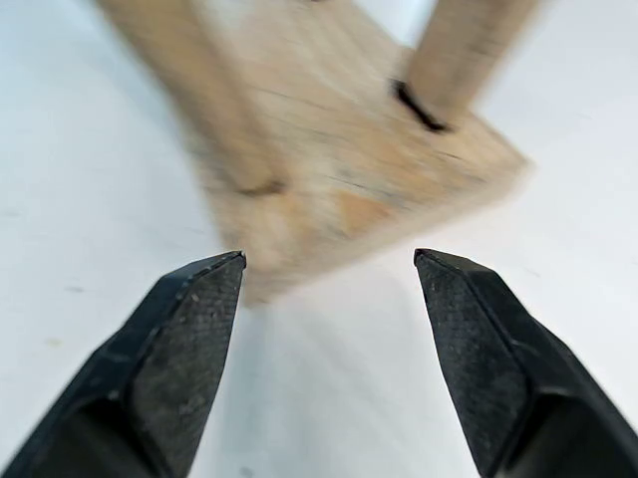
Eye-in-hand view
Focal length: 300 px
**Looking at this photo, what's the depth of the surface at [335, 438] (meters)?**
Depth: 0.100 meters.

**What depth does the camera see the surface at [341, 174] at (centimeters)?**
That's 12.9 centimeters.

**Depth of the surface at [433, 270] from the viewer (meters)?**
Somewhere near 0.086 meters.

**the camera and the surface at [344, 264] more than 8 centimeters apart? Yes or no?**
Yes

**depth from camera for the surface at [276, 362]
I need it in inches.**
The camera is 4.4 inches from the surface at [276, 362].

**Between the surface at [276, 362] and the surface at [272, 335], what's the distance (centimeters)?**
It's about 1.0 centimeters.

